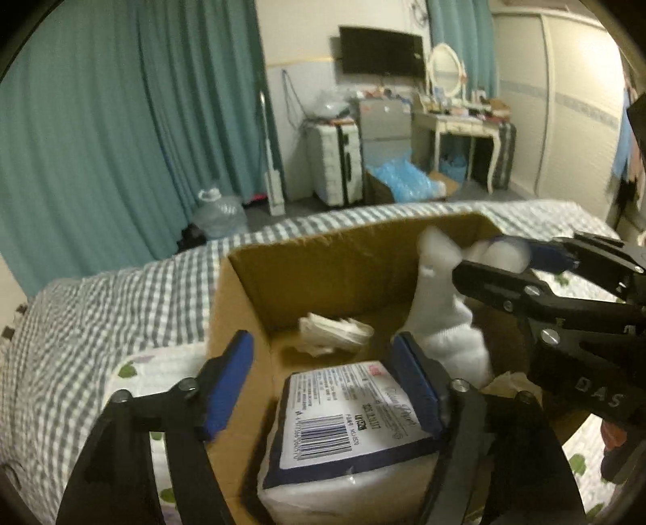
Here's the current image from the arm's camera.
depth of the open cardboard box at (x=306, y=258) = 7.2 in
depth of the wrapped white tissue pack at (x=347, y=435) = 3.5 in
depth of the grey checked sheet at (x=120, y=294) = 12.5 in
depth of the sock at (x=448, y=323) = 6.5 in
depth of the crumpled white cloth at (x=334, y=330) = 7.6 in
